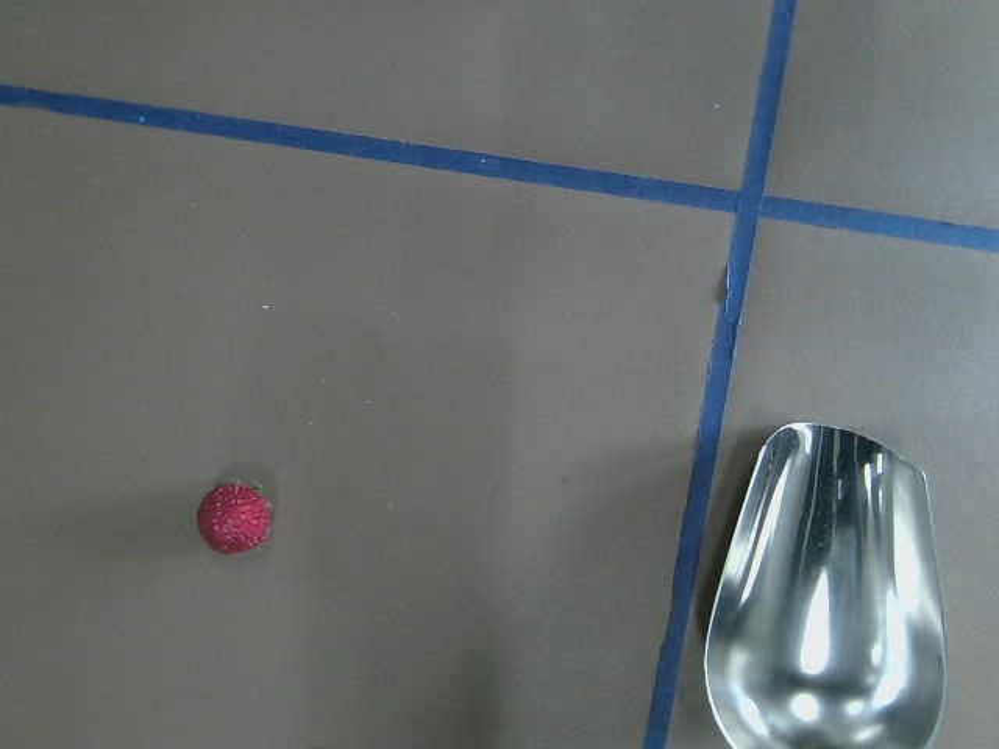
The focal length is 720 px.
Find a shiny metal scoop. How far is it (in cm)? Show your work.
Location: (828, 601)
Edge pixels: (718, 585), (938, 585)
Size in pixels = 938 − 718 = 220 px
Physical size ≈ 9.5 cm
Depth = focal length × physical size / size in pixels = 720 × 9.5 / 220 = 31.1 cm
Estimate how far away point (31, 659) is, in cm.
35.0
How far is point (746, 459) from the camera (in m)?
0.330
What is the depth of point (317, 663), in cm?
34.3
